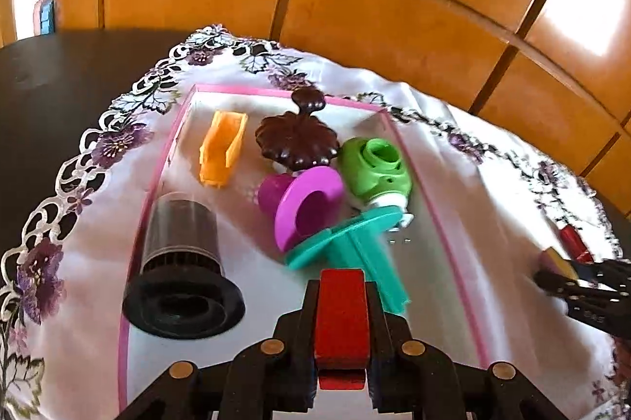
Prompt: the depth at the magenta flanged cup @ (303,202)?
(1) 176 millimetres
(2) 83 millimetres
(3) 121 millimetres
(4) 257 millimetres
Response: (1) 176 millimetres

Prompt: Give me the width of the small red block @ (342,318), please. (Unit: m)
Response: 0.016 metres

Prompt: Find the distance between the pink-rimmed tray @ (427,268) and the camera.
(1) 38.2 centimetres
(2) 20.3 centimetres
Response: (2) 20.3 centimetres

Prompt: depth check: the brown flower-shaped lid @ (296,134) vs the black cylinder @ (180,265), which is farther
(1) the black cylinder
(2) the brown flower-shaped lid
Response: (2) the brown flower-shaped lid

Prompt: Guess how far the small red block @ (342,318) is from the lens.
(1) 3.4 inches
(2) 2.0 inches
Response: (1) 3.4 inches

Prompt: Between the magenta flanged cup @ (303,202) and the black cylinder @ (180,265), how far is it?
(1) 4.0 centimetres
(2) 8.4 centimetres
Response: (2) 8.4 centimetres

